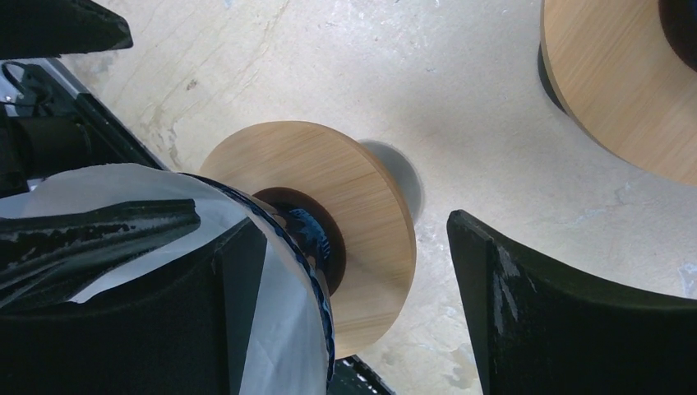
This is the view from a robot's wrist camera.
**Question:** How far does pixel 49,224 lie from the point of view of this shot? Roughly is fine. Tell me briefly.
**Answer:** Looking through the camera, pixel 49,224 is about 7 centimeters away.

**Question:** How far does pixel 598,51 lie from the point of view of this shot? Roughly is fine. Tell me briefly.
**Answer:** Looking through the camera, pixel 598,51 is about 11 centimeters away.

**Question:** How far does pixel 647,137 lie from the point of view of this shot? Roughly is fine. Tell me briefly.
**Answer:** Looking through the camera, pixel 647,137 is about 11 centimeters away.

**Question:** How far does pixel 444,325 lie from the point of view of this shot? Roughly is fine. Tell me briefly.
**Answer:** Looking through the camera, pixel 444,325 is about 31 centimeters away.

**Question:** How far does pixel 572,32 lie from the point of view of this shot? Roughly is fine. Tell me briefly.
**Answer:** Looking through the camera, pixel 572,32 is about 11 centimeters away.

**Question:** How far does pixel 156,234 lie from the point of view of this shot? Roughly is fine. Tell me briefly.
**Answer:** Looking through the camera, pixel 156,234 is about 10 centimeters away.

